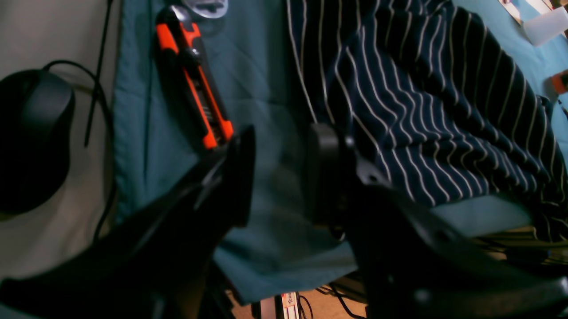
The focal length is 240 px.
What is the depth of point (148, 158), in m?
0.211
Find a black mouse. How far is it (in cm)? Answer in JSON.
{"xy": [31, 137], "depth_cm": 16.2}
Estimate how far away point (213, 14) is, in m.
0.263
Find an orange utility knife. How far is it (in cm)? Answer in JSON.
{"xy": [191, 75], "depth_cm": 23.1}
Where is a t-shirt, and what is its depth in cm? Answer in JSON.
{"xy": [443, 110], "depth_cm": 38.1}
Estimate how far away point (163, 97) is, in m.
0.227
